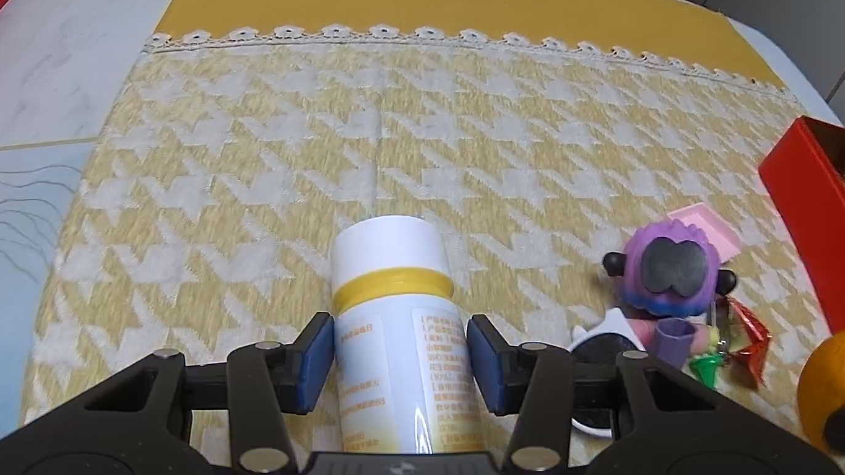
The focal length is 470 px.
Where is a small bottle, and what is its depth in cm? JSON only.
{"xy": [403, 363], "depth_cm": 12.3}
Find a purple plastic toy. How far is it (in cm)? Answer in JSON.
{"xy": [671, 274], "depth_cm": 17.7}
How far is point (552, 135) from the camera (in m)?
0.282
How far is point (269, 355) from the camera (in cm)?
10.3
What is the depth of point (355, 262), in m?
0.149
